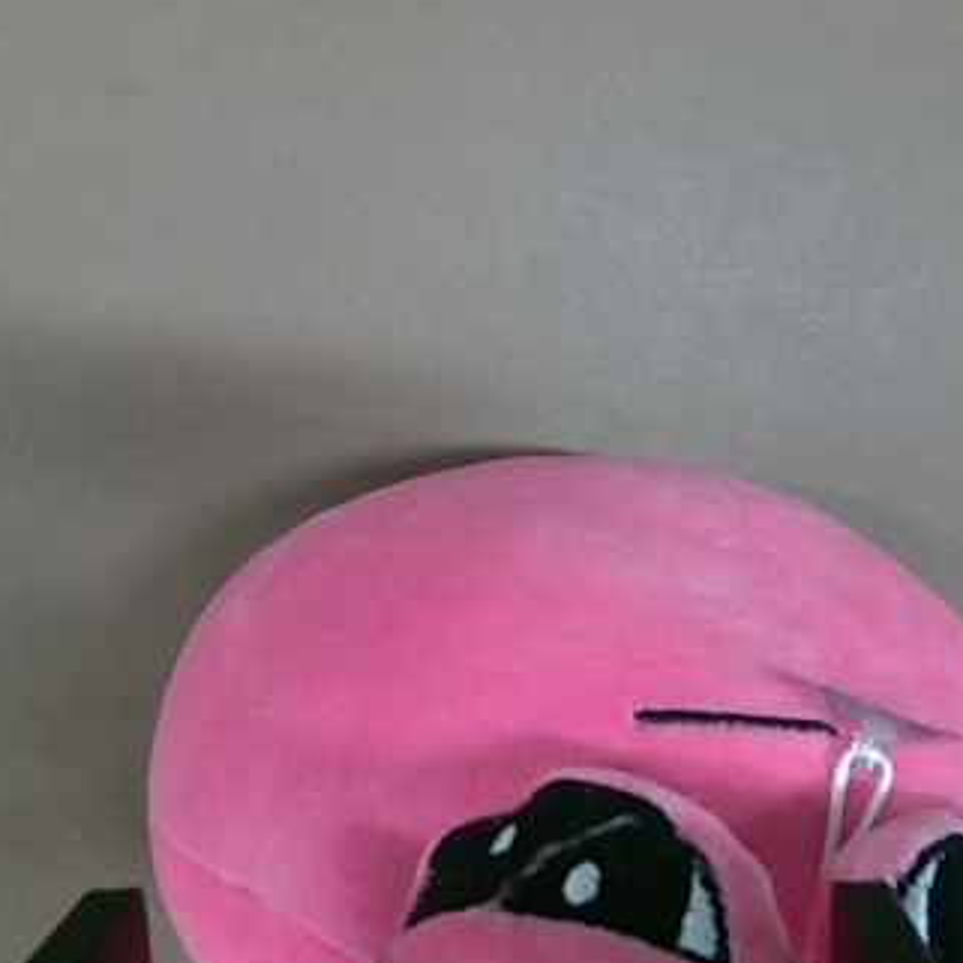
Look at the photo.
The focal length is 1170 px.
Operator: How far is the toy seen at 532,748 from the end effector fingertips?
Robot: Approximately 2.4 cm.
